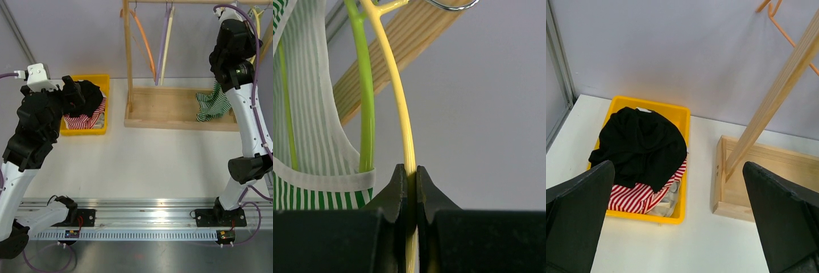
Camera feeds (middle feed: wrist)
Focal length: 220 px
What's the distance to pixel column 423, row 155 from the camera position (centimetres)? Approximately 44.1 centimetres
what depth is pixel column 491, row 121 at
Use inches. Approximately 14.1 inches
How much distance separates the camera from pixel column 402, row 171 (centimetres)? Approximately 12.2 centimetres
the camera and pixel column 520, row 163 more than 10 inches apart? Yes
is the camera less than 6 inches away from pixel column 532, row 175 No
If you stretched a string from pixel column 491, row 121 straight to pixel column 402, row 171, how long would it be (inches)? Approximately 10.8 inches
